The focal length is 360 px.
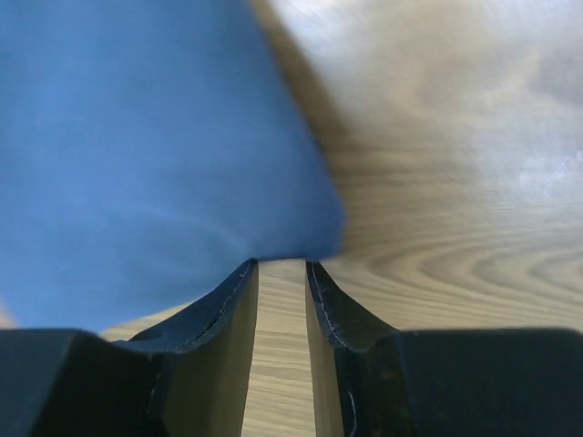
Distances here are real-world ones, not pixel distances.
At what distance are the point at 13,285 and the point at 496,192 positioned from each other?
276 millimetres

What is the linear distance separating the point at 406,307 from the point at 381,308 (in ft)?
0.037

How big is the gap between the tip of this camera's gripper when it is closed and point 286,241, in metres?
0.014

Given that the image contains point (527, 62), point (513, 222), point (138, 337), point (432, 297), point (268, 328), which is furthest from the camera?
point (268, 328)

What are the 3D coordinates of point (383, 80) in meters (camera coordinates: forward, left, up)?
(0.123, -0.031, 0.048)

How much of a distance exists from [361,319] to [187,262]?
116 mm

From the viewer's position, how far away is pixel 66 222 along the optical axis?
0.628 feet

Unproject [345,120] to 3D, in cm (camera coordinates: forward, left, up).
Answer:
(13.2, -1.9, 3.7)

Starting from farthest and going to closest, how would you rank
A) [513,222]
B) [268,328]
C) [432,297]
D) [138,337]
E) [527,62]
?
[268,328]
[432,297]
[513,222]
[527,62]
[138,337]

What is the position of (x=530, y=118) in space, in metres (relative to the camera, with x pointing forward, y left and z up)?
(0.114, -0.076, 0.033)

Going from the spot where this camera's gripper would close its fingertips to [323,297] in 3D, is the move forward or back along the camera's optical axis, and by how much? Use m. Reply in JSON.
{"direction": "back", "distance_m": 0.049}

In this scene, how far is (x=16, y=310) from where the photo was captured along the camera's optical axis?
0.775ft

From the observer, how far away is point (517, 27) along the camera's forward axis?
0.105 m

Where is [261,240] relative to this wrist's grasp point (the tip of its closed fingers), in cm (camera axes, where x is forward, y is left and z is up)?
(1.3, 0.9, 1.0)

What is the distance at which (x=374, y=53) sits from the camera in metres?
0.120

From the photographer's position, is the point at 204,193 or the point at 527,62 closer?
the point at 527,62

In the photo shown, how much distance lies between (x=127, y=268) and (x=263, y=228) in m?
0.087

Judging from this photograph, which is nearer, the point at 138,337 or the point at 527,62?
the point at 138,337

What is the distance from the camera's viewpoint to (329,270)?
16.3cm

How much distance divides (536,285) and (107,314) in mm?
222

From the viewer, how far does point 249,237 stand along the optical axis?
16.3 cm

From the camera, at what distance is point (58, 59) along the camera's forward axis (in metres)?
0.144

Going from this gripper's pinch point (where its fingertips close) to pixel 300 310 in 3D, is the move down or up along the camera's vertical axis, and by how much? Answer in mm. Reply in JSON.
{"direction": "down", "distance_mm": 25}

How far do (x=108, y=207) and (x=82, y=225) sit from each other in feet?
0.080

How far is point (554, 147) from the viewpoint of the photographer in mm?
116

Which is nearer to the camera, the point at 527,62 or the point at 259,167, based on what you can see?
the point at 527,62

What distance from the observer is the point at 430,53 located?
11.5 centimetres
